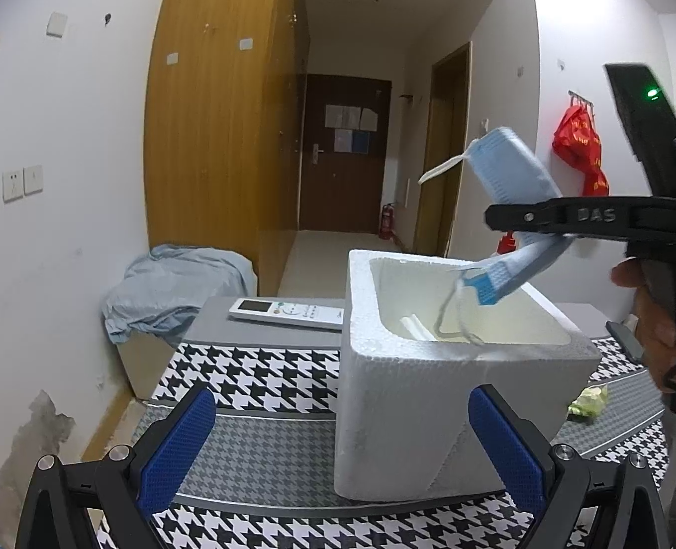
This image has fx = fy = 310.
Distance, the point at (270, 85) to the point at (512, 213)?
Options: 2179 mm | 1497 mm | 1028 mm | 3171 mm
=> 1497 mm
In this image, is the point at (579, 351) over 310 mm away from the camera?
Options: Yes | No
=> No
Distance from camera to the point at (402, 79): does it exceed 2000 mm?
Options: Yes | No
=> Yes
